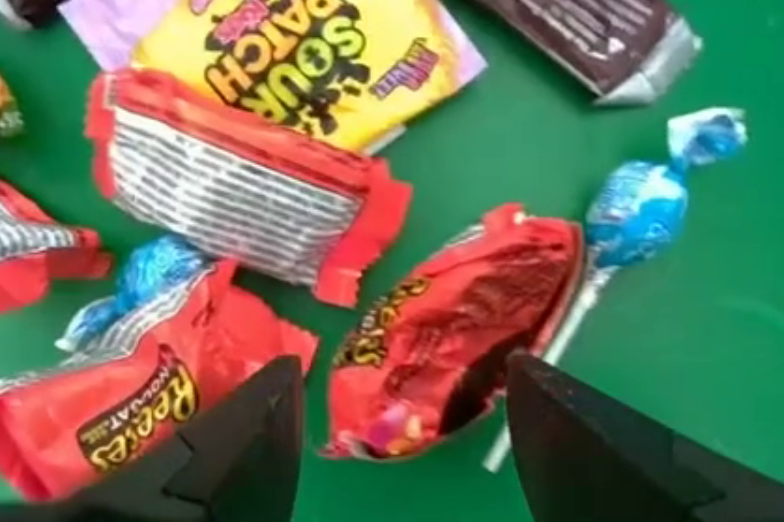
(1) Which side of the blue lollipop @ (635, 208), left or right from the camera's view, can a gripper come in from sideways with no risk of bumping the red wrapper @ (455, 333)?
Solution: right
(2) If I tell someone standing where the camera is to look right of the blue lollipop @ (635, 208) to find the red wrapper @ (455, 333), is that correct advice?
Solution: no
